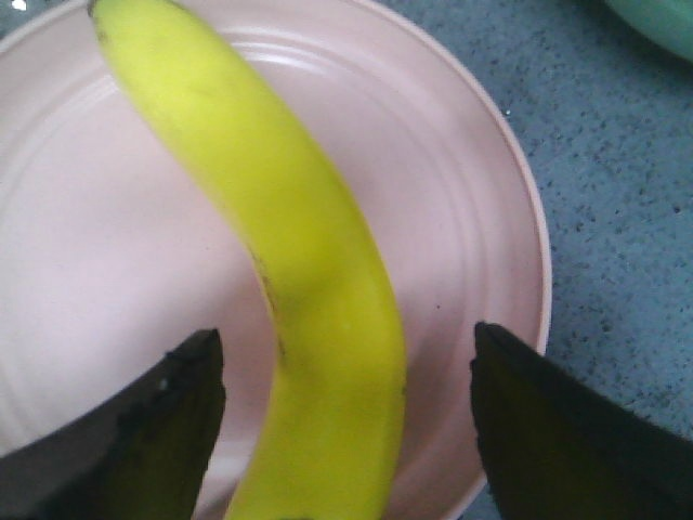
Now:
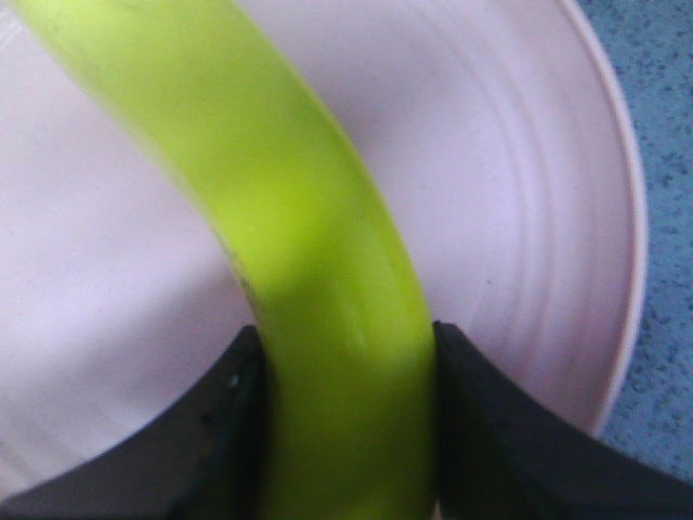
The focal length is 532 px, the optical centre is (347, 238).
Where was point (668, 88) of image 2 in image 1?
[575, 155]
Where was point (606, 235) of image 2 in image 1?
[524, 267]
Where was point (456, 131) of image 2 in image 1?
[410, 190]
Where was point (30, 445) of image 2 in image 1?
hidden
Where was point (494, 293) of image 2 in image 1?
[442, 315]
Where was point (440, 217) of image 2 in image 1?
[398, 256]
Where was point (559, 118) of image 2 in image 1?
[486, 180]
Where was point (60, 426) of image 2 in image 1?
hidden
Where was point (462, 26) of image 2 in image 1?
[412, 112]
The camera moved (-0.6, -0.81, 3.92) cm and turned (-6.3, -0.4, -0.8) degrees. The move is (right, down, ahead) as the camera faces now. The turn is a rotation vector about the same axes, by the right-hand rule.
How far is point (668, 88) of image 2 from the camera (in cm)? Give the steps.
Same point in image 1: (575, 155)
Lens distortion: small
Corrected for the turn = (575, 155) rotated by (6.3, 0.4, 0.8) degrees = (586, 97)
Shift in x = 586 - 668 = -82 px
Pixels from centre = 586 - 347 = 239 px
Depth = (focal length * move right - pixels from centre * move ahead) / shift = (532 * (-0.6) - 239 * 3.92) / (-82) = (-319.2 - 936.88) / (-82) = -1256.08 / (-82) = 15.3 cm
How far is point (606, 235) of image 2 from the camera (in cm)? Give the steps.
Same point in image 1: (524, 267)
Lens distortion: small
Corrected for the turn = (524, 267) rotated by (6.3, 0.4, 0.8) degrees = (528, 211)
Shift in x = 528 - 606 = -78 px
Pixels from centre = 528 - 347 = 181 px
Depth = (focal length * move right - pixels from centre * move ahead) / shift = (532 * (-0.6) - 181 * 3.92) / (-78) = (-319.2 - 709.52) / (-78) = -1028.72 / (-78) = 13.2 cm
